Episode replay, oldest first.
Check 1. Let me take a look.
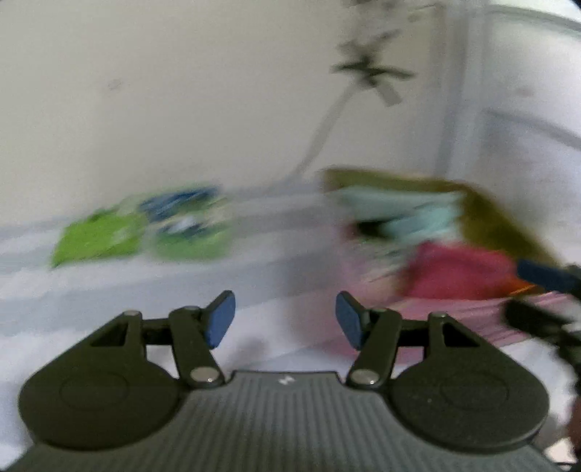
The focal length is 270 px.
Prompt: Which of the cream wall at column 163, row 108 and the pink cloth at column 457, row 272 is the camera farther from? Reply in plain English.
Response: The cream wall is further.

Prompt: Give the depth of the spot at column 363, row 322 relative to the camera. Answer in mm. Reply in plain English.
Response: The camera is 98mm from the spot at column 363, row 322.

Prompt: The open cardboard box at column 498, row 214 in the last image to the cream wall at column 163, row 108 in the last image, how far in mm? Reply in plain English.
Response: I get 566mm.

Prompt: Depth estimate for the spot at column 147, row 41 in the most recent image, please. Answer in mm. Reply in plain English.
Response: It's about 290mm away.

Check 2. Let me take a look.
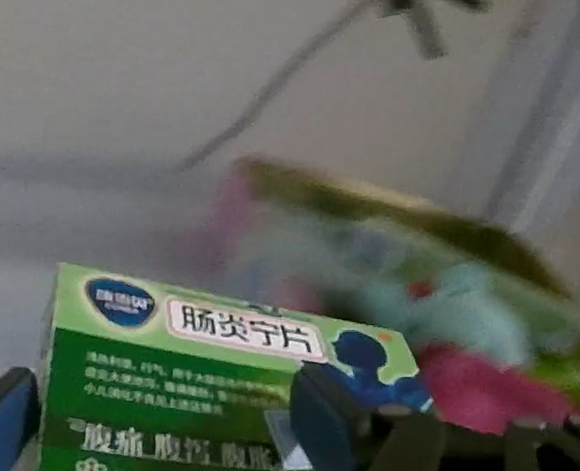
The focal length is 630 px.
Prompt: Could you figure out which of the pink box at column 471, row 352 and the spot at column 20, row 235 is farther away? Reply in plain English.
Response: It would be the spot at column 20, row 235.

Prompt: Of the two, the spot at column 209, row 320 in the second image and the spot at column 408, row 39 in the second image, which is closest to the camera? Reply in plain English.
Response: Going with the spot at column 209, row 320 in the second image.

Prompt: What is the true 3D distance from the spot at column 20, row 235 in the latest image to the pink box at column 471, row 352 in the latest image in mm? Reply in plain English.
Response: They're about 284mm apart.

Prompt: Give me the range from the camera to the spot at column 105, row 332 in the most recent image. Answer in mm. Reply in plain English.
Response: It's about 141mm away.

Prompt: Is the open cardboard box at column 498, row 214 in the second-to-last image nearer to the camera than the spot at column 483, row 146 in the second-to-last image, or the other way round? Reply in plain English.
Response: It looks like the open cardboard box at column 498, row 214 in the second-to-last image is nearer.

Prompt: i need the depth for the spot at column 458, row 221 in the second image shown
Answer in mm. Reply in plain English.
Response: I'd estimate 543mm.

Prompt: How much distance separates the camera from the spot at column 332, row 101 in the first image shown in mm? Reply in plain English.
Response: It's about 477mm away.

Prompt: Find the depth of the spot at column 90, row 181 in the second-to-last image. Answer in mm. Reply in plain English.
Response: Looks like 362mm.

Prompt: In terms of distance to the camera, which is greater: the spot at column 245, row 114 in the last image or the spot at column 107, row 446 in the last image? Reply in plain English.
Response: It would be the spot at column 245, row 114 in the last image.

